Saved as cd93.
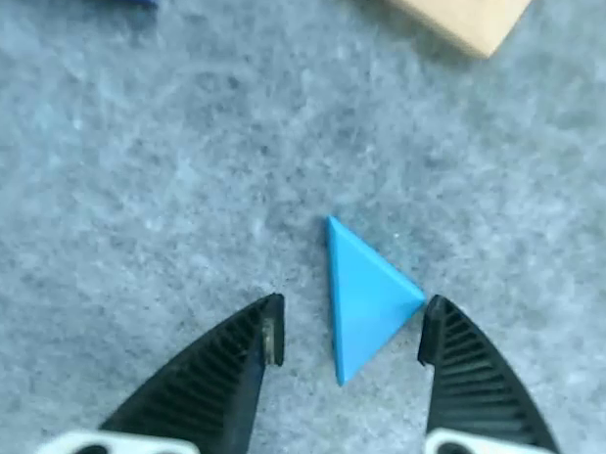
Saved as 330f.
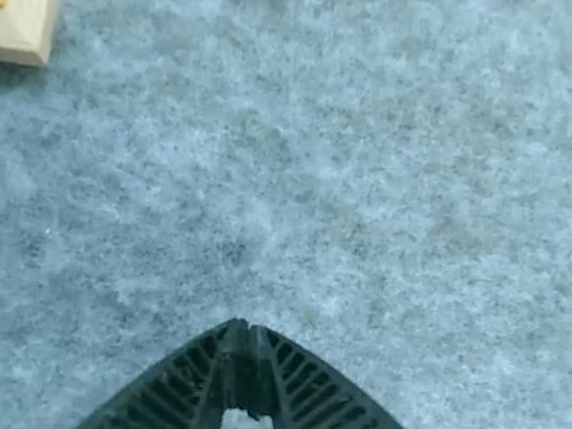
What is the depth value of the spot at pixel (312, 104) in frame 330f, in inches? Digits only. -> 5.6
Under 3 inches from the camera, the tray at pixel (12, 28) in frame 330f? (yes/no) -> no
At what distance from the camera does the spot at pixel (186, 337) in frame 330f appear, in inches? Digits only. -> 5.1
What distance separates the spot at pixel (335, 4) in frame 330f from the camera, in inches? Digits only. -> 5.8
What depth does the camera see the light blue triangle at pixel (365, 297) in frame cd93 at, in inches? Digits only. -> 4.6
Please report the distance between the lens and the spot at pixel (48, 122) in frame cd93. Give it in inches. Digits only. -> 4.4
